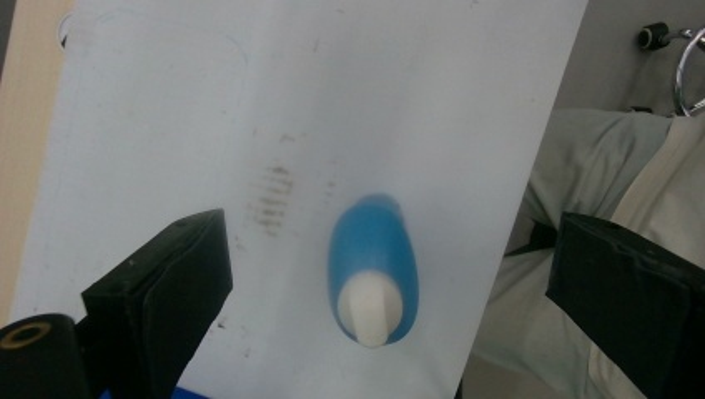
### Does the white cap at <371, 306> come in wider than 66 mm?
No

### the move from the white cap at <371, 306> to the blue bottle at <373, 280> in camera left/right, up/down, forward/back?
1 mm to the right, 11 mm up, 10 mm forward

